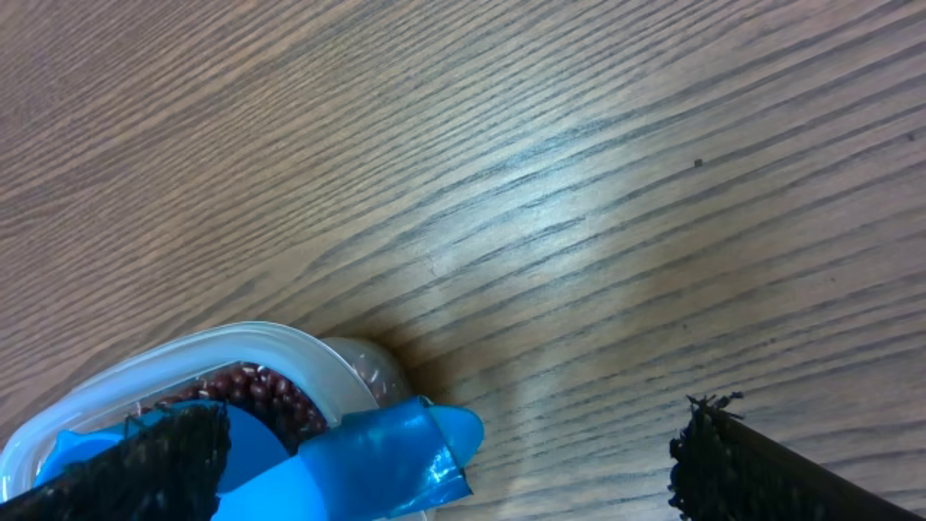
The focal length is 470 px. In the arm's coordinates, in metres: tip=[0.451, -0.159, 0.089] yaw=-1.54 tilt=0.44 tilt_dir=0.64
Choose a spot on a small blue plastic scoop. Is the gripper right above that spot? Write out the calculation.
Small blue plastic scoop: at (374, 471)
Going straight down, the gripper lands at: (521, 330)
Offset right in the picture: about -0.025 m
Offset up in the picture: about -0.018 m
Picture right, in the arm's axes = (cos(yaw), sin(yaw)) = (cos(-1.54), sin(-1.54)) = (0.031, -1.000)
Picture up, in the arm's axes = (-sin(yaw), cos(yaw)) = (1.000, 0.031)
Move = offset right * picture right + offset up * picture up = -0.025 * (0.031, -1.000) + (-0.018) * (1.000, 0.031) = (-0.019, 0.024) m
Target = tip + move = (0.451, -0.159) + (-0.019, 0.024) = (0.432, -0.135) m
Length of the move = sqrt((-0.019)^2 + 0.024^2) = 0.031 m
Lined up (within 0.02 m)? 0.031 >= 0.02, so no
